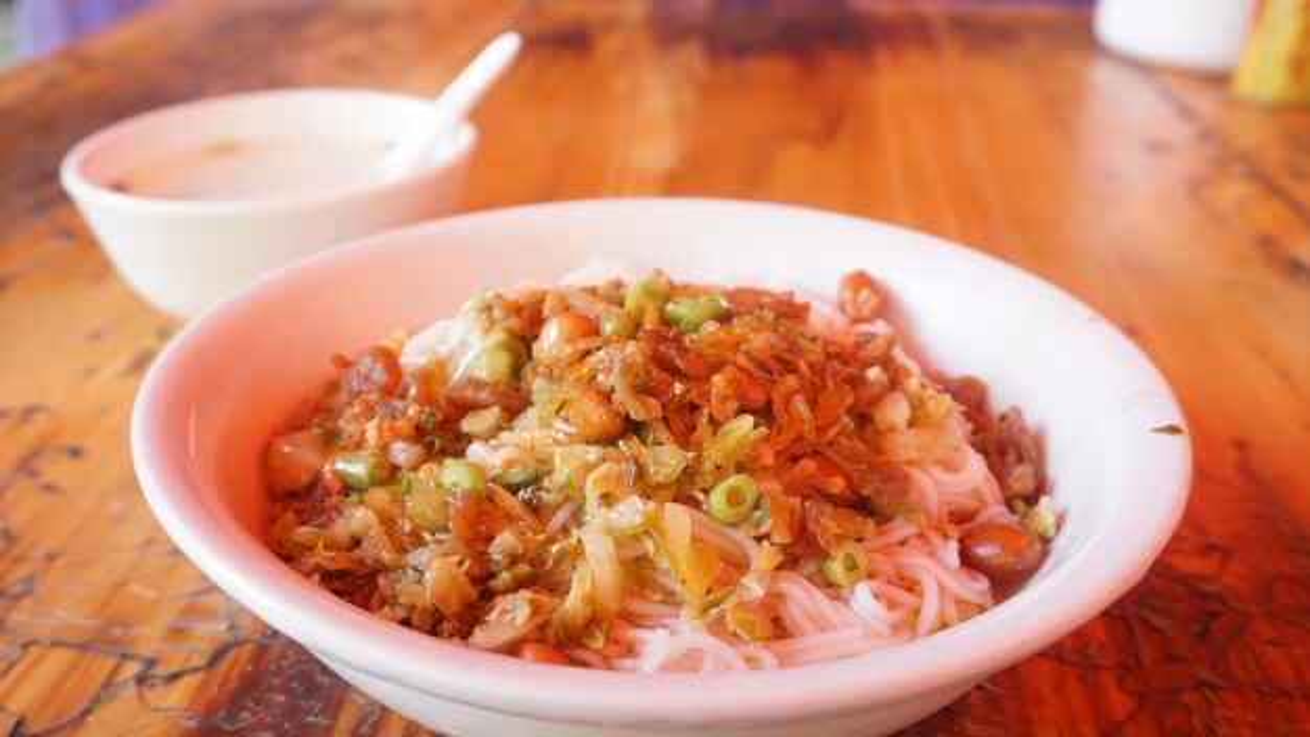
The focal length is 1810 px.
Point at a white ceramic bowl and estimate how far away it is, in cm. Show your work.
Location: (250, 227)
Edges: (86, 218), (471, 151)
Size in pixels = sqrt((471 - 86)**2 + (218 - 151)**2) = 391 px
Actual size ~ 10.8 cm
Depth = focal length * actual size / size in pixels = 1810 * 10.8 / 391 = 50.0 cm
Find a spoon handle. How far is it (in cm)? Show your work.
Location: (453, 105)
Edges: (390, 174), (517, 34)
Size in pixels = sqrt((517 - 390)**2 + (174 - 34)**2) = 189 px
Actual size ~ 5.7 cm
Depth = focal length * actual size / size in pixels = 1810 * 5.7 / 189 = 54.6 cm
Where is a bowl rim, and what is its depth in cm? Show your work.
Location: (635, 691)
Edges: (157, 516), (1128, 583)
Size in pixels = sqrt((1128 - 157)**2 + (583 - 516)**2) = 973 px
Actual size ~ 16.7 cm
Depth = focal length * actual size / size in pixels = 1810 * 16.7 / 973 = 31.1 cm
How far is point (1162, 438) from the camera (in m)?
0.358
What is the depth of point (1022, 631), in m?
0.313
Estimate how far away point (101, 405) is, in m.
0.482
